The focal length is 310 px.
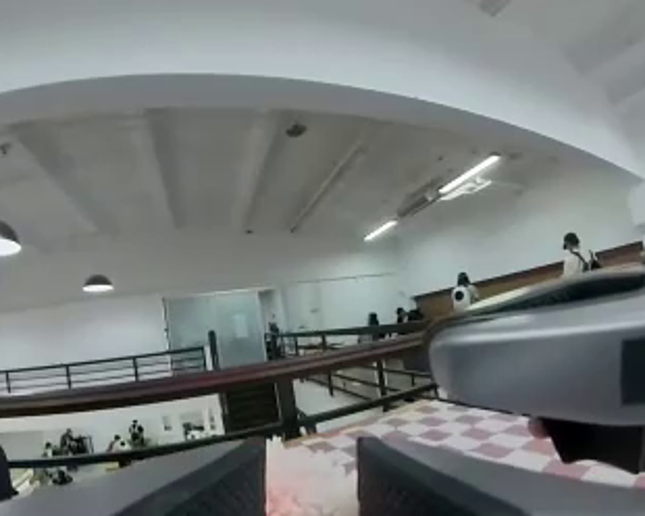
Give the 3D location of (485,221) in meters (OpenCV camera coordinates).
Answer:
(2.913, -0.685, 5.369)

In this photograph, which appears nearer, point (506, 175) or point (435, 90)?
point (435, 90)

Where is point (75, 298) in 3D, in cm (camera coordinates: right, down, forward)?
(-396.3, 58.1, 422.9)

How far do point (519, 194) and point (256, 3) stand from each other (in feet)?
16.472

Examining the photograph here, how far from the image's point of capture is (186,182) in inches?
157.17

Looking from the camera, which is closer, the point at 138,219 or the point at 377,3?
the point at 377,3

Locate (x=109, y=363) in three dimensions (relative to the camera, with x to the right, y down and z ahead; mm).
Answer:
(-3432, 1645, 4272)

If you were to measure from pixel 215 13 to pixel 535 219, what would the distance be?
5.162m

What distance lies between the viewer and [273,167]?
13.328ft

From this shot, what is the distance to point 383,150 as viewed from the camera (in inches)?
159.82

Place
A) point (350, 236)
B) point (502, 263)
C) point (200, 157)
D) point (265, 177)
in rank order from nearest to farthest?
point (200, 157) → point (265, 177) → point (502, 263) → point (350, 236)

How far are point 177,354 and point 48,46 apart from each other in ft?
15.201

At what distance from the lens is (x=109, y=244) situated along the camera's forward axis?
462.3 cm

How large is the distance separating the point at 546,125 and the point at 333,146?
2.411m

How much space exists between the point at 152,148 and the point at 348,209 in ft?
10.594

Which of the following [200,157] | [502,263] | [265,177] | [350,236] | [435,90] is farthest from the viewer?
[350,236]

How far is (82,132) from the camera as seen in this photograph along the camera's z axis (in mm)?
2595

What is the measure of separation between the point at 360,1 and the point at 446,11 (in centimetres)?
81.4

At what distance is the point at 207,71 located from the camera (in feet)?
3.763

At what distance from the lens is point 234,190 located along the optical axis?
4504mm

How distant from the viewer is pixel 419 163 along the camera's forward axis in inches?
176.68

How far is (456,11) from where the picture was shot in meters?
2.068
